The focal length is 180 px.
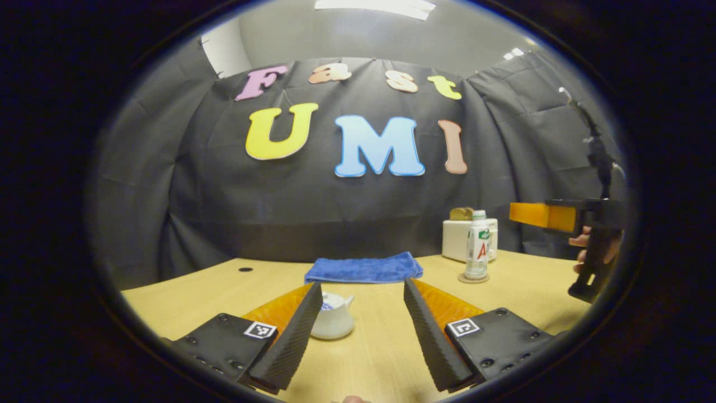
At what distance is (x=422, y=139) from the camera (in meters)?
0.740

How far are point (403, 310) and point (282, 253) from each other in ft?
1.778

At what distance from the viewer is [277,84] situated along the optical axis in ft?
2.370

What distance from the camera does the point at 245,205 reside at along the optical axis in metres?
0.638

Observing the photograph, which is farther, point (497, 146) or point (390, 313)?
point (497, 146)

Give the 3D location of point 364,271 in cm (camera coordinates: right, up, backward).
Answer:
(1.8, -22.0, -49.9)

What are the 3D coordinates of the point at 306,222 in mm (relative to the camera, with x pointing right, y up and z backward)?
(-200, -72, -664)

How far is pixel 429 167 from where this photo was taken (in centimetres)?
72.7

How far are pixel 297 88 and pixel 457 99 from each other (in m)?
0.963

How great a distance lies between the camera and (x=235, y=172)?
63.9 cm

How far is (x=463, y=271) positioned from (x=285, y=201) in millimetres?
699

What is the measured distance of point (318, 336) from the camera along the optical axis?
0.197 m

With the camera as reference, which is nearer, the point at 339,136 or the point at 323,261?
the point at 323,261

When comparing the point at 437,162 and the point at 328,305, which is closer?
the point at 328,305

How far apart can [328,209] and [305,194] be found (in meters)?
0.110

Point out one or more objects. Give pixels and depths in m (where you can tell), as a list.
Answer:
- folded blue cloth (363, 268): 0.519 m
- blue-patterned lid (330, 304): 0.213 m
- table (386, 352)
- bottle (477, 246): 0.378 m

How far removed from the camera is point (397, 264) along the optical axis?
0.534 meters

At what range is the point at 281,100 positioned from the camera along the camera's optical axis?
710mm
